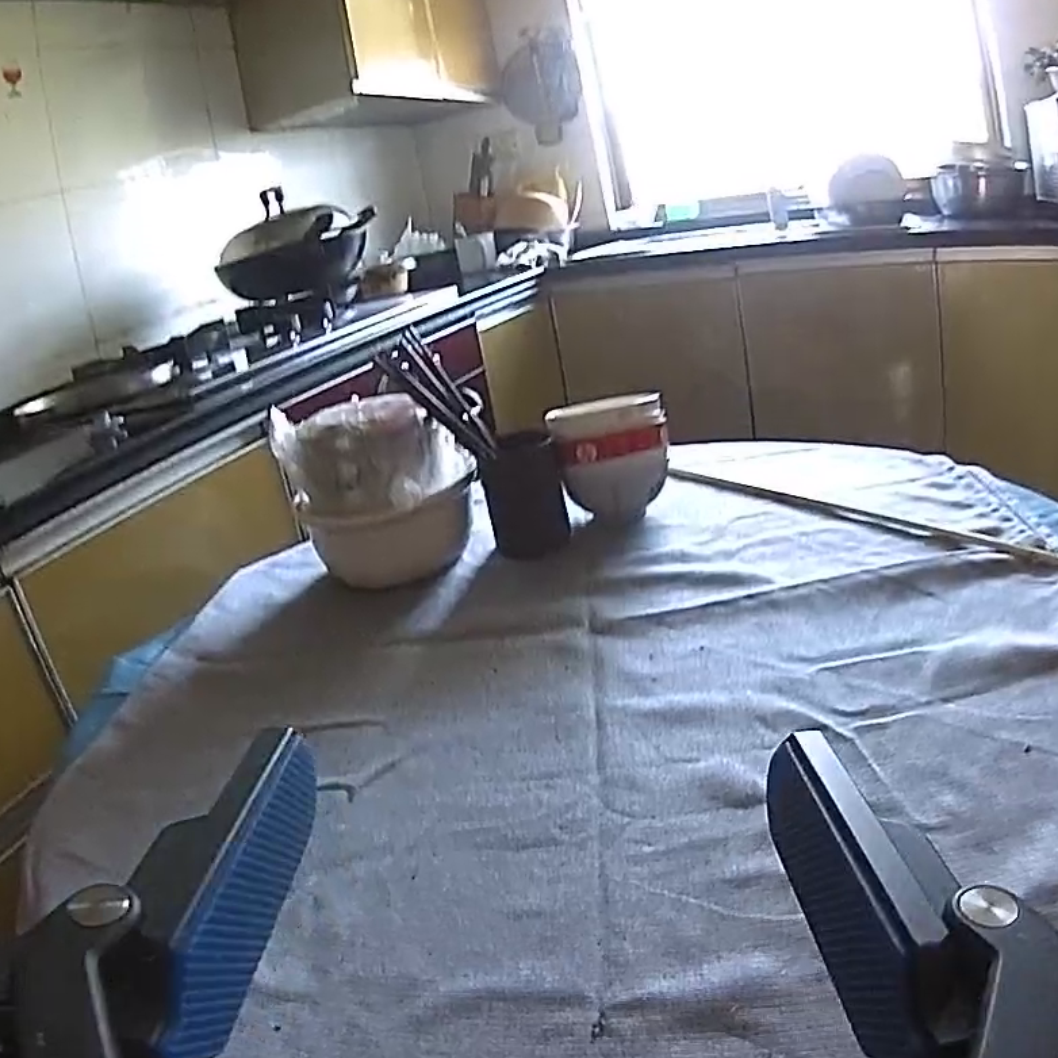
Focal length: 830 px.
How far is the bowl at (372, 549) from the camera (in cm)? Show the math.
Real size ≈ 14.8 cm
Opposite edges: (315, 550), (471, 522)
Apparent size = √((471 − 315)² + (550 − 522)²) = 158 px
Distance = focal length × real size ÷ apparent size = 830 × 14.8 ÷ 158 = 77.7 cm
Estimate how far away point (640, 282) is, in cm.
176.3
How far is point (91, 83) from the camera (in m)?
1.289
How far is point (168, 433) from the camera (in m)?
0.862
